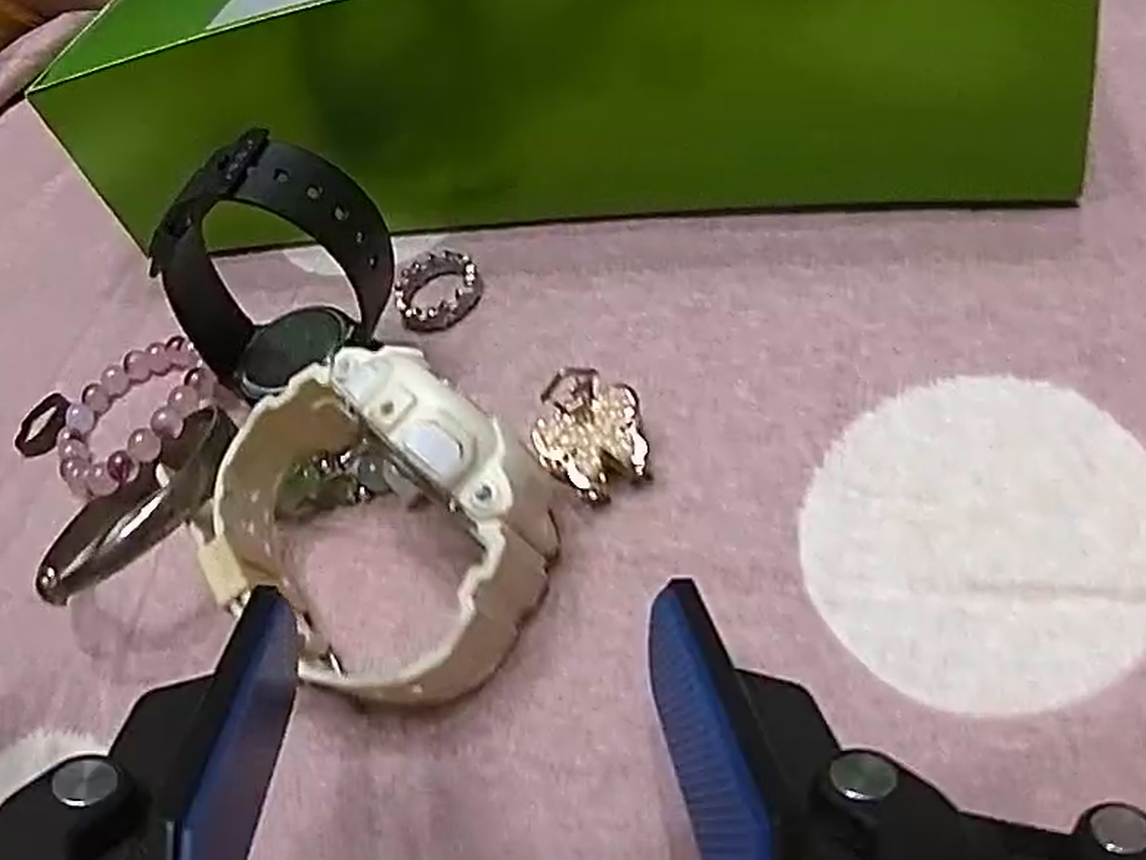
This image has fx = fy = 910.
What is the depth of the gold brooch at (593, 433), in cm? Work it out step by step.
Actual size: about 2.6 cm
Endpoints: (547, 387), (643, 483)
Size in the image = sqrt((643 - 547)^2 + (483 - 387)^2) = 136 px
Depth = focal length * actual size / size in the image = 910 * 2.6 / 136 = 17.4 cm
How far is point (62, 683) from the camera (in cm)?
18.7
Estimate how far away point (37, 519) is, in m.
0.226
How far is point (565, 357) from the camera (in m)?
0.200
